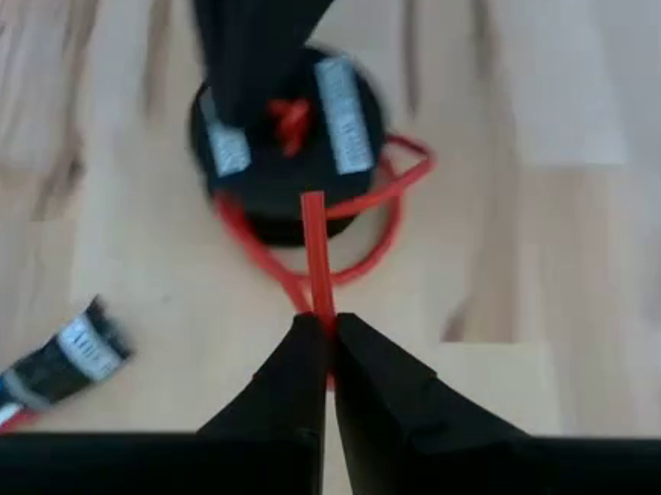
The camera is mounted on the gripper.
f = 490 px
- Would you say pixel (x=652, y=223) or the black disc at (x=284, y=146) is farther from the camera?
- Pixel (x=652, y=223).
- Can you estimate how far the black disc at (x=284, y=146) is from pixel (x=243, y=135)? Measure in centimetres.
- 1.4 cm.
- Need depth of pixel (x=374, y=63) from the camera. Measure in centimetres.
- 21.9 cm.
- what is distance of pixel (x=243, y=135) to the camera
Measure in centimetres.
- 15.9 cm.
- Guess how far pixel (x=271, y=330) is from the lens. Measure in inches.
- 6.9 in.
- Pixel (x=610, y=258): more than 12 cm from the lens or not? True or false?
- True.
